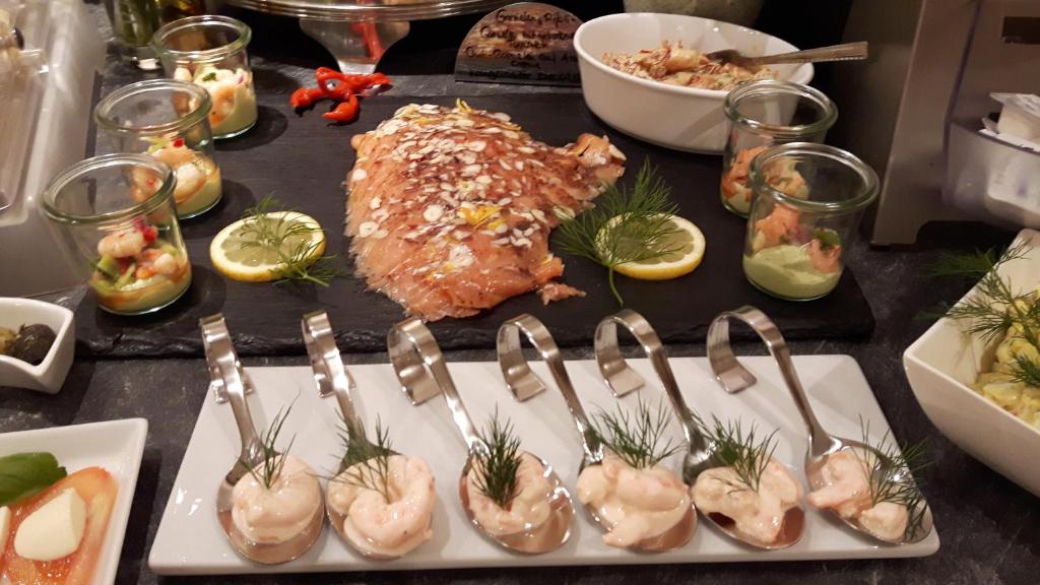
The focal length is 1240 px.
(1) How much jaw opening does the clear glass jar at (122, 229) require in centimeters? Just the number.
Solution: 6
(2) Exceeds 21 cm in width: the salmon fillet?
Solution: no
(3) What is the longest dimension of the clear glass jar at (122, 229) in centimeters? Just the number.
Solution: 8
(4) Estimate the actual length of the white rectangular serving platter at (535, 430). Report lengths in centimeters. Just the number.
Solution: 33
